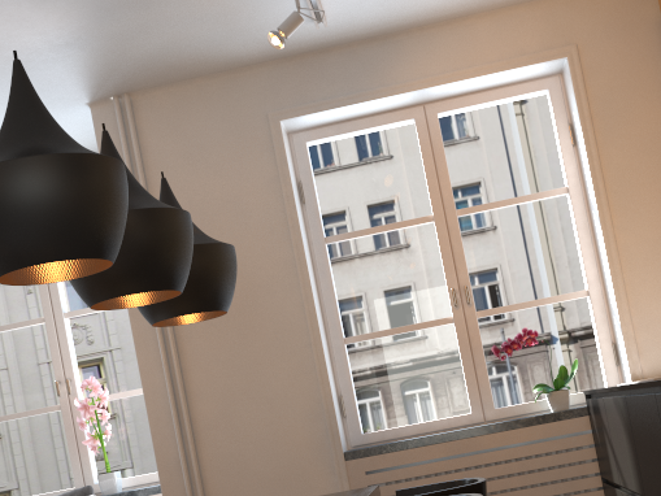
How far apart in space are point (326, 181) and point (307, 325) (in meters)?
53.1

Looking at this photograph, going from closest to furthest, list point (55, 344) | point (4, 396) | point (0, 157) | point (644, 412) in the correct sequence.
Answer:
1. point (0, 157)
2. point (644, 412)
3. point (55, 344)
4. point (4, 396)

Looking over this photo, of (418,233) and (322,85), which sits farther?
(418,233)

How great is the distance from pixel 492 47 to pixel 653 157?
947 mm

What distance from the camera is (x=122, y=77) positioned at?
5.68 metres

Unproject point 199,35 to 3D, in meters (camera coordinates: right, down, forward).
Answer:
(-0.59, -0.95, 5.35)

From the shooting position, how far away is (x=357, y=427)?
19.1 feet

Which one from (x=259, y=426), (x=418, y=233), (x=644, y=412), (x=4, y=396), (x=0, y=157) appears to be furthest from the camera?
(x=4, y=396)

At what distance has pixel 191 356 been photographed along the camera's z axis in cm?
573

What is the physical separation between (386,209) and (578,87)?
52.1 m

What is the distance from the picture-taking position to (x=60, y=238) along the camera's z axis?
102 inches

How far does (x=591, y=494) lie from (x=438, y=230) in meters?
1.53

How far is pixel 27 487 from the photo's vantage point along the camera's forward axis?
60492mm

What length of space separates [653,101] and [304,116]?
169 cm

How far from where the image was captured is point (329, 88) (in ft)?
19.2

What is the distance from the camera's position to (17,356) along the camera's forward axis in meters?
61.8

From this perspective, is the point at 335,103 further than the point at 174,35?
Yes

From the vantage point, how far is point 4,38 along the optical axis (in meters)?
4.94

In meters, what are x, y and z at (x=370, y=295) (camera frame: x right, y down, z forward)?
(2.00, 2.37, 57.26)

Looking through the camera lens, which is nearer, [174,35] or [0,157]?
[0,157]

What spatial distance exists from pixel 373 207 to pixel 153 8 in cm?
5307

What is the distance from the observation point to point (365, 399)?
56451 millimetres

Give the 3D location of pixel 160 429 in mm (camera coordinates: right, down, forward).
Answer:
(-856, 906, 5701)
